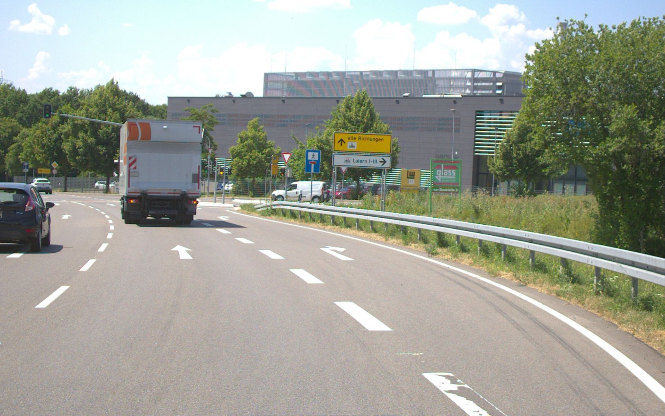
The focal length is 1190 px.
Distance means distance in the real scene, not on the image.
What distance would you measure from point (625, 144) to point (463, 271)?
45.4 feet

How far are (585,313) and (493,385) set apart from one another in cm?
581

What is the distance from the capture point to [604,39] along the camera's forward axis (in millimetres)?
35080

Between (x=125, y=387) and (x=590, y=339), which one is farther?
(x=590, y=339)

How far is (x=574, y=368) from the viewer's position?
10.2 metres

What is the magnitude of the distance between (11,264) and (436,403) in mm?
14468

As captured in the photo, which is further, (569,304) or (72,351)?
(569,304)

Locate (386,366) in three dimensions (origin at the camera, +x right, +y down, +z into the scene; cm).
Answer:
(48, 138, 1014)

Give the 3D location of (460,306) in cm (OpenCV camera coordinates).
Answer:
(168, 132, 1531)

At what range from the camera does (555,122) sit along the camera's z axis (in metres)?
40.0

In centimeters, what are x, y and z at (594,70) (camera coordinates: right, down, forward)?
(802, -401, 3609)

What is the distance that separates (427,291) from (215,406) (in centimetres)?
957

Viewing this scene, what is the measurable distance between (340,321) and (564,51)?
23733mm

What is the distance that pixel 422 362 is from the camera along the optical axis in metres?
10.4

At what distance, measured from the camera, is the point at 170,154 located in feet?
130

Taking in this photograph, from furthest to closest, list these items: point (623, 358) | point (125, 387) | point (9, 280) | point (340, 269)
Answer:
1. point (340, 269)
2. point (9, 280)
3. point (623, 358)
4. point (125, 387)

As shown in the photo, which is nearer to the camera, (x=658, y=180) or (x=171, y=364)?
(x=171, y=364)

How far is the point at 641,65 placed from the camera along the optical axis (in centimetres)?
3409

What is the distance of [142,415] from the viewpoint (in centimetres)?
790

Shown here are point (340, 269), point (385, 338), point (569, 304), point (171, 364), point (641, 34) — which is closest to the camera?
point (171, 364)

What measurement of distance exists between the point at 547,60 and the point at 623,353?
26.2 metres

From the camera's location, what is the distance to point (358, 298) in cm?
1615

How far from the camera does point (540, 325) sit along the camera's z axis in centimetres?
1339
